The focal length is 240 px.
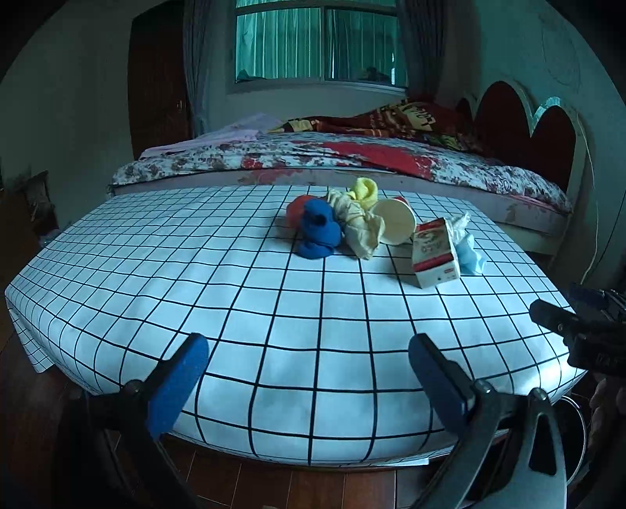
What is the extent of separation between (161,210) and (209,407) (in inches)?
18.59

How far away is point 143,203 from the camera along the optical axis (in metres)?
0.515

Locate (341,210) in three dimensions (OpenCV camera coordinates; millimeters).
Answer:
(47, -74, 305)

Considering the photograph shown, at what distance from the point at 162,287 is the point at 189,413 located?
164 millimetres

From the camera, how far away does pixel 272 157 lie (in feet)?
1.975

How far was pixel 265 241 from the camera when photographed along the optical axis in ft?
1.132

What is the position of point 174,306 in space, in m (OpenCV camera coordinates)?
(-0.142, 0.043, 0.230)

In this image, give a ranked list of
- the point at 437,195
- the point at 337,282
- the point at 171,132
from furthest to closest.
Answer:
the point at 171,132 → the point at 437,195 → the point at 337,282

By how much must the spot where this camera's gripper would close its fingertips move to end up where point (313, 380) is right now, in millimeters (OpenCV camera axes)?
(6, 51, 37)

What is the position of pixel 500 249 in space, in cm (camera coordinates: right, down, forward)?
(34.3, -3.2, 32.0)

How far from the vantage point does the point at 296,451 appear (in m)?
0.138

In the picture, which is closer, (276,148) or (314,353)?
(314,353)

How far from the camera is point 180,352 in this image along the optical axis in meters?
0.088

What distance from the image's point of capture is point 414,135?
1.181 m

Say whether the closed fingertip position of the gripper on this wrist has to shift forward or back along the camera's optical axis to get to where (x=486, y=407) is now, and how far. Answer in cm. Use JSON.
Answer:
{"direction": "back", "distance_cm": 7.9}

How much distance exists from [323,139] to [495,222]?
2.206 feet

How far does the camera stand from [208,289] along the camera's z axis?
0.839 ft

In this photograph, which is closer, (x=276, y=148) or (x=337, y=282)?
(x=337, y=282)

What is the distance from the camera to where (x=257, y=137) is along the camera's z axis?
3.318 ft

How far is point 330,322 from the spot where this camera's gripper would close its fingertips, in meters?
0.092

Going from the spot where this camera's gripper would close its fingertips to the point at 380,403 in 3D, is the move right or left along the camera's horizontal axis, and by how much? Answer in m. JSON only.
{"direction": "right", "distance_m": 0.055}

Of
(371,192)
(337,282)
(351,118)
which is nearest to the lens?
(337,282)

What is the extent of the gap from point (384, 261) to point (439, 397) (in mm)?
241

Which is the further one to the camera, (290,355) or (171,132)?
(171,132)

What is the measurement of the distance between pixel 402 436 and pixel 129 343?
0.254 meters

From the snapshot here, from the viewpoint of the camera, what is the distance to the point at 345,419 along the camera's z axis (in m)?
0.143

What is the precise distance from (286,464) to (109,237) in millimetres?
501
